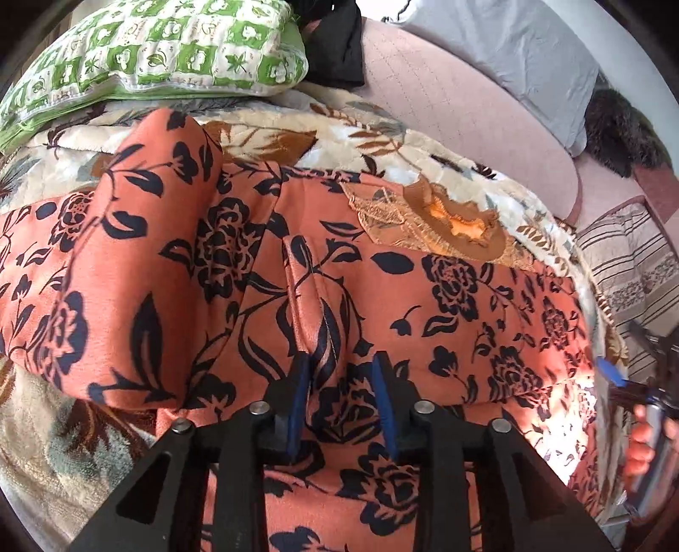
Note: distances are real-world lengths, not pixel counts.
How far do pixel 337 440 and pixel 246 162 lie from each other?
210 millimetres

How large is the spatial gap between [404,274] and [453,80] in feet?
1.28

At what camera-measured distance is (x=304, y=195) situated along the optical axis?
0.20 metres

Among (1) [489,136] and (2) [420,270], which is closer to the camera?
(2) [420,270]

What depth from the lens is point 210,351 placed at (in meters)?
0.11

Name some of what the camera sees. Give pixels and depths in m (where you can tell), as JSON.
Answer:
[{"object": "pink mattress", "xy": [446, 106], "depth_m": 0.325}, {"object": "leaf-patterned blanket", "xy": [361, 140], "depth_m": 0.288}, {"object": "fabric", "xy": [323, 323], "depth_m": 0.141}, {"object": "black cloth", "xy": [340, 47]}, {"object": "green-and-white pillow", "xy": [161, 55]}, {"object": "grey pillow", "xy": [509, 55]}]

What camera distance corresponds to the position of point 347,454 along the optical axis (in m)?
0.11

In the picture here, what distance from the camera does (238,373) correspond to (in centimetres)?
11.5

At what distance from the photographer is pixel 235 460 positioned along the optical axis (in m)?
0.05

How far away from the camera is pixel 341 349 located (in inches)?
5.45

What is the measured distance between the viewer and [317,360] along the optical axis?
13.1cm

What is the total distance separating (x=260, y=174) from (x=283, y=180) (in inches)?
0.79

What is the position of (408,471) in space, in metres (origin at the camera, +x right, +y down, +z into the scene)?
(0.036, 0.092, 0.107)

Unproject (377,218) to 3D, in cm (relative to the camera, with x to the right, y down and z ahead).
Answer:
(3.3, -6.2, 21.4)

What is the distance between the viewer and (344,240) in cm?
18.9

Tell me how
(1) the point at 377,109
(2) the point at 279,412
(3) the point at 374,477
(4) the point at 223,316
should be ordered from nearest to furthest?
(2) the point at 279,412
(3) the point at 374,477
(4) the point at 223,316
(1) the point at 377,109

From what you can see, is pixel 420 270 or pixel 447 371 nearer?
pixel 447 371

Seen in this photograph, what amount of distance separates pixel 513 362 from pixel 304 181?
0.793ft
